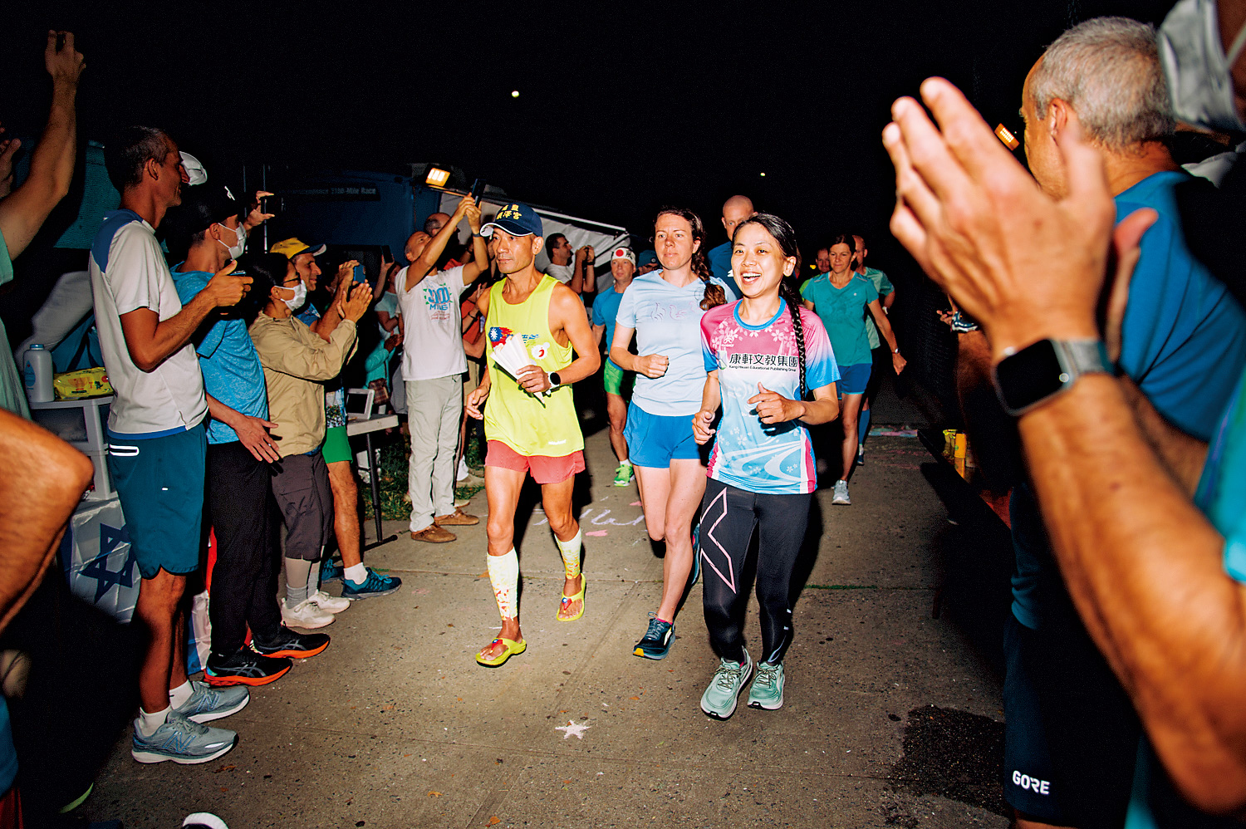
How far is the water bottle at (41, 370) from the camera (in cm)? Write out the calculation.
Endpoints: (36, 344), (40, 402)
Actual size ≈ 33.2 cm
Apparent size = √((40 - 36)² + (402 - 344)²) = 58 px
Focal length ≈ 670 px
Distance from the camera = focal length × actual size / apparent size = 670 × 33.2 / 58 = 383.5 cm
